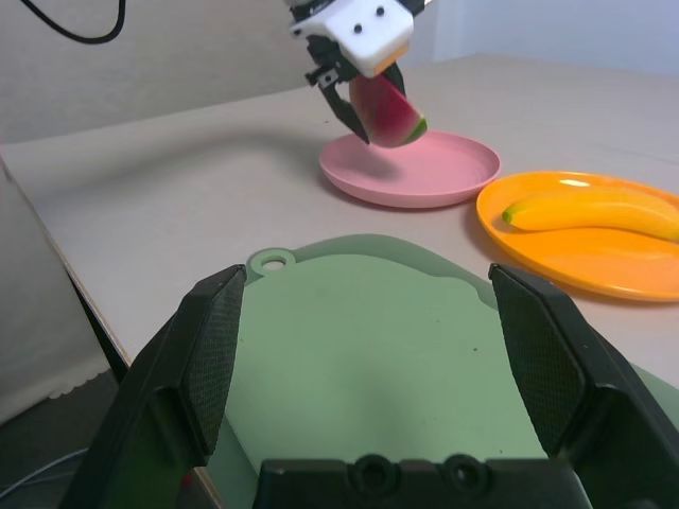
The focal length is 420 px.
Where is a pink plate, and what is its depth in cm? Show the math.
Location: (444, 169)
Endpoints: (325, 174), (500, 165)
Size in the image = sqrt((500 - 325)^2 + (174 - 165)^2) = 175 px
Actual size: about 17.6 cm
Distance from the camera = focal length * actual size / size in the image = 420 * 17.6 / 175 = 42.2 cm
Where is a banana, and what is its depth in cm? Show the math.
Location: (597, 206)
Endpoints: (590, 226), (593, 187)
Size in the image = sqrt((593 - 590)^2 + (226 - 187)^2) = 39 px
Actual size: about 3.3 cm
Distance from the camera = focal length * actual size / size in the image = 420 * 3.3 / 39 = 35.5 cm
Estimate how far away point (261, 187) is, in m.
0.449
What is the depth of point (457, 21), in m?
1.098
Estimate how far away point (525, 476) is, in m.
0.060
